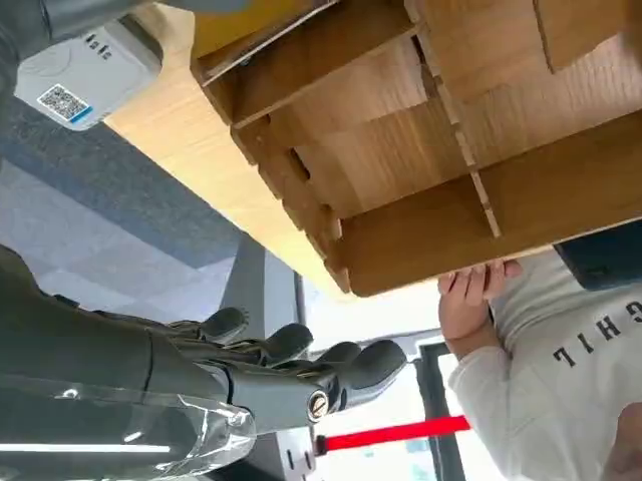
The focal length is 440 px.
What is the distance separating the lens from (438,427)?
1344mm

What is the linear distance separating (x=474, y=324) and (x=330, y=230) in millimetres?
619

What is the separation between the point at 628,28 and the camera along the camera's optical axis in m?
0.218

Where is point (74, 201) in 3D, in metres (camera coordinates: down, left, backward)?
(-0.151, 0.958, -1.616)

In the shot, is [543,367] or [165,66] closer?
[165,66]

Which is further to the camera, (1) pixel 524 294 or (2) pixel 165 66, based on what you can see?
(1) pixel 524 294

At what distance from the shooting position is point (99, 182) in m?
1.537

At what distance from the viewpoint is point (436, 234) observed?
0.278m

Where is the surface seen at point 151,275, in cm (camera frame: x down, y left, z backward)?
(17.8, 86.9, -216.9)

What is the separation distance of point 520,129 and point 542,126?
1.2 centimetres

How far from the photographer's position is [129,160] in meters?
1.447

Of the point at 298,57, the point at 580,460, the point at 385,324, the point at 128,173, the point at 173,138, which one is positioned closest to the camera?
the point at 298,57

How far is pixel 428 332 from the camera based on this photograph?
3.126 m

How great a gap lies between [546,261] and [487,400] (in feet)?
0.855

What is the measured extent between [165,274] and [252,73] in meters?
2.096

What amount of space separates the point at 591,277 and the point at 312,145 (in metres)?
0.262

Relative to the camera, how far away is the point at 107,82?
0.821 feet

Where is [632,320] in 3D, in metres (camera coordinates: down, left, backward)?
(0.120, -0.465, -0.678)

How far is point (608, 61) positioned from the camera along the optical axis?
23.4 cm

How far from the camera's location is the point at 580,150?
0.258 m

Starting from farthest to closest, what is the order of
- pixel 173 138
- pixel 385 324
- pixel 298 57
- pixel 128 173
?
pixel 385 324
pixel 128 173
pixel 173 138
pixel 298 57

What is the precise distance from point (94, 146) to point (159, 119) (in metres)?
1.255
